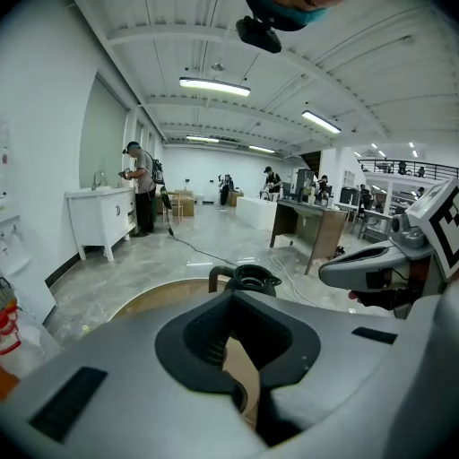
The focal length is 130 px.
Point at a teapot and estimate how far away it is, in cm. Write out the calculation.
Position in the image: (247, 276)
Opposite edges: (209, 277), (281, 281)
Span in the image = √((281 − 209)² + (281 − 277)²) = 72 px
Physical span ≈ 18.1 cm
Distance from the camera = focal length × physical span / span in the image = 130 × 18.1 / 72 = 32.7 cm
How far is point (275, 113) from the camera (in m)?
2.87
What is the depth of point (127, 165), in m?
2.47
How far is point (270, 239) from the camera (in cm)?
242.7
